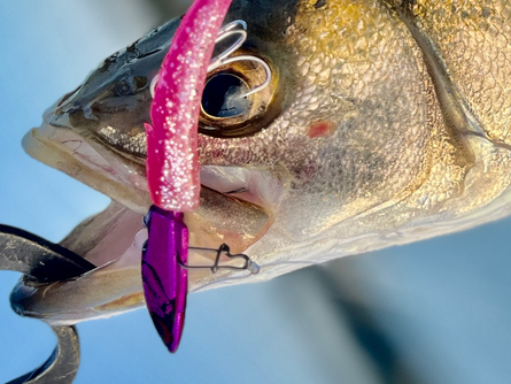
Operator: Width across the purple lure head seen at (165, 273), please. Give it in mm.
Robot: Approximately 8 mm.
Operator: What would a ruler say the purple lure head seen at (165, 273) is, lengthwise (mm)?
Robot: around 25 mm
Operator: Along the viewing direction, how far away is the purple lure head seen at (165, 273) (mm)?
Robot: Looks like 138 mm.
